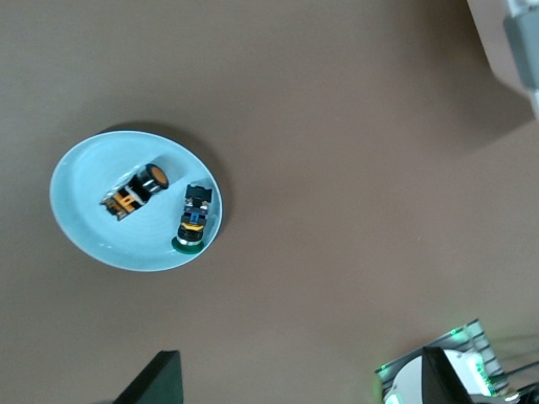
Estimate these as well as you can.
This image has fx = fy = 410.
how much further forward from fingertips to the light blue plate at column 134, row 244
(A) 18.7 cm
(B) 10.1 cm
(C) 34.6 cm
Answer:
C
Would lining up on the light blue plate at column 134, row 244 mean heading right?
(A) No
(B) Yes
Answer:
A
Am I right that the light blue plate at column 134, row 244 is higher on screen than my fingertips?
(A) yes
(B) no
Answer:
A
